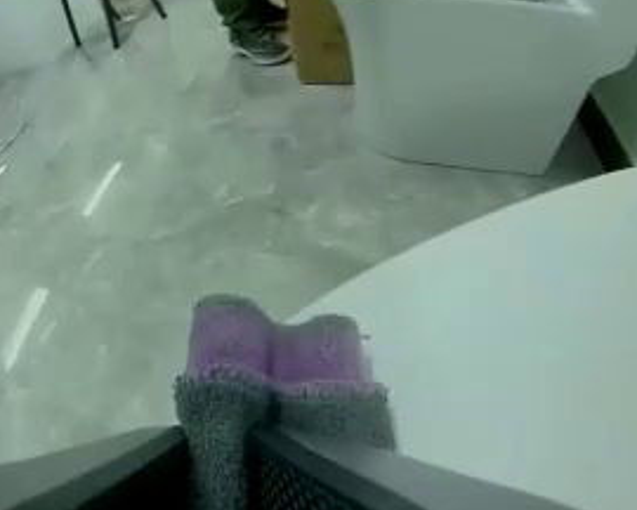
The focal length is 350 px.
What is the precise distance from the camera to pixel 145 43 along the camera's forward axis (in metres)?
1.460

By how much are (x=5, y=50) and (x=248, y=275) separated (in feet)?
7.586

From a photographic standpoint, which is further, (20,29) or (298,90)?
(20,29)

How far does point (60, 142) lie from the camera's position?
103.5 centimetres

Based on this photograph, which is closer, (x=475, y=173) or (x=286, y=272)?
(x=286, y=272)

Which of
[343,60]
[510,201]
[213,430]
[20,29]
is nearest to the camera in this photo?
[213,430]

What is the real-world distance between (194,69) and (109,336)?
1.077 metres

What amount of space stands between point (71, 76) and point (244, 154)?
1250 mm

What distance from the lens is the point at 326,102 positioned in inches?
40.34

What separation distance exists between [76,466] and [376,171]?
855mm

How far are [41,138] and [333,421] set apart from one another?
1.521 meters

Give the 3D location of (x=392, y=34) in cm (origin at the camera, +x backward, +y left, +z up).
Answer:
(-60.7, -15.1, 39.7)

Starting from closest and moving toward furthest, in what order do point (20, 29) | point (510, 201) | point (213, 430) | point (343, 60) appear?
point (213, 430)
point (510, 201)
point (343, 60)
point (20, 29)

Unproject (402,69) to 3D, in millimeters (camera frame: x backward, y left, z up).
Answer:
(-671, -176, 358)

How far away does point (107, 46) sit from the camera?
59.99 inches

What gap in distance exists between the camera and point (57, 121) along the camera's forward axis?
1.127m

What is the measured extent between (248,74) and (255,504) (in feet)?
4.261

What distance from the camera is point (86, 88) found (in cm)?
125.7

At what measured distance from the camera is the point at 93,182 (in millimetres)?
890

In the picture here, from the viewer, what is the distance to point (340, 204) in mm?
804

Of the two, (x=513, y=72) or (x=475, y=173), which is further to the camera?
(x=475, y=173)

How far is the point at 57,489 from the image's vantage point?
0.167ft

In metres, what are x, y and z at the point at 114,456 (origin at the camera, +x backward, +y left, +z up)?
(-0.071, 0.048, -0.051)
